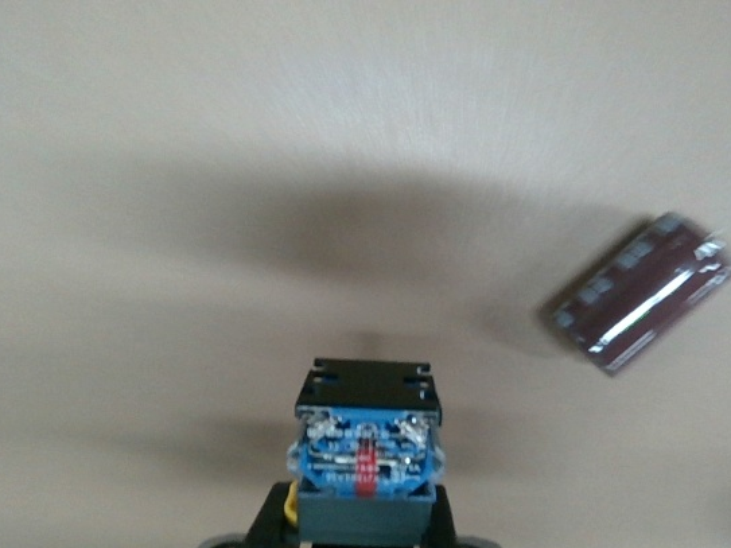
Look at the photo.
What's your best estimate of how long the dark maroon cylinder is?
roughly 53mm
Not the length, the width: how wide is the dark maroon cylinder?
roughly 28mm
